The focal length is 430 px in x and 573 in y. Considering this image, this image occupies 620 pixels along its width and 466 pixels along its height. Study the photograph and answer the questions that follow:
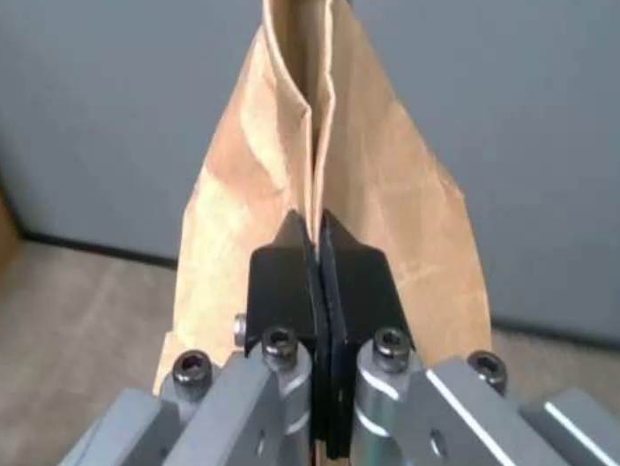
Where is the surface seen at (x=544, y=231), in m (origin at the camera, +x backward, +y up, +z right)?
(-0.523, 0.001, 0.272)

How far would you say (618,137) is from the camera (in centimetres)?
44.5

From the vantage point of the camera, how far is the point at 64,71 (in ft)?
1.674

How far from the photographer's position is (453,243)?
0.542ft

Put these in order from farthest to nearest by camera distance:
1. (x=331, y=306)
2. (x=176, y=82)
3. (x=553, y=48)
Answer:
(x=176, y=82) → (x=553, y=48) → (x=331, y=306)

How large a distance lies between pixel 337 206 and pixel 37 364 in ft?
1.935

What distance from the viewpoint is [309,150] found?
13.9 centimetres

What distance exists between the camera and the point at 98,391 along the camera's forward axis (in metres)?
0.541

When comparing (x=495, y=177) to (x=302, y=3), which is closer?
(x=302, y=3)

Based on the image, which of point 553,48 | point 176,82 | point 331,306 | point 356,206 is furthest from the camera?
point 176,82

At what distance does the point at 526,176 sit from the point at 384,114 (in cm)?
38.8

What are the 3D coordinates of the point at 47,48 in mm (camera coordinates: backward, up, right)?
(-497, 169, -321)

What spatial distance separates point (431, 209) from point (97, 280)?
620 millimetres

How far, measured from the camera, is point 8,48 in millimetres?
505

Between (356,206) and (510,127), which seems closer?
(356,206)

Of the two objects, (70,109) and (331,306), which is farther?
(70,109)

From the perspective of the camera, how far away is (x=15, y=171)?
0.618 metres

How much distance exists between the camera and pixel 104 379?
1.807 feet

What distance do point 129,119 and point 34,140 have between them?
0.165m

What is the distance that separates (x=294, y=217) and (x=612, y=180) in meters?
0.463

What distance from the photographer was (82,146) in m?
0.571

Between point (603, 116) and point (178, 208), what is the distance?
505mm

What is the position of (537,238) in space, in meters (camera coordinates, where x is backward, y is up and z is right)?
(-0.532, -0.005, 0.269)
